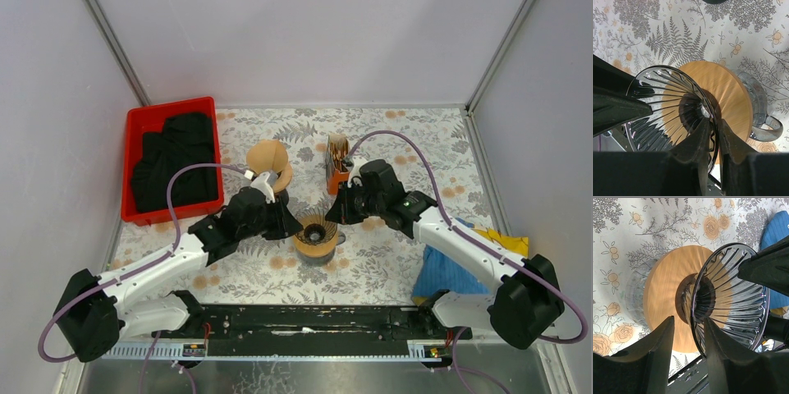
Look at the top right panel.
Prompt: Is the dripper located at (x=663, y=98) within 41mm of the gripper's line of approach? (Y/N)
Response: N

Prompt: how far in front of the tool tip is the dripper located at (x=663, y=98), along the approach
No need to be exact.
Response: 38mm

